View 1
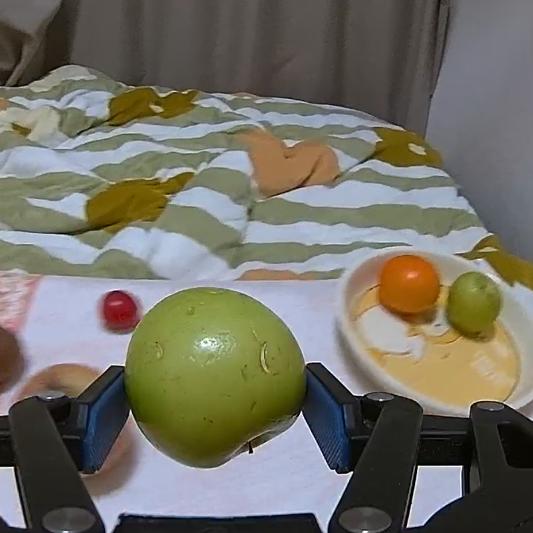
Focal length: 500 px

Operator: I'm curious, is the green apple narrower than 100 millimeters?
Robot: yes
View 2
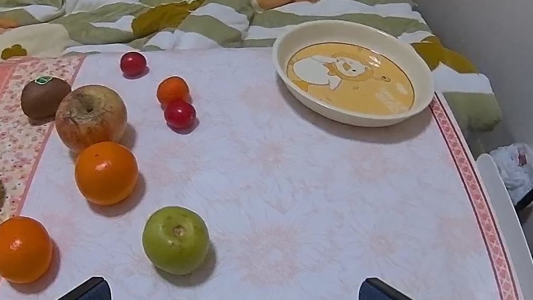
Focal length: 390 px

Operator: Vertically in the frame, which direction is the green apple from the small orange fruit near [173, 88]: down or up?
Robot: down
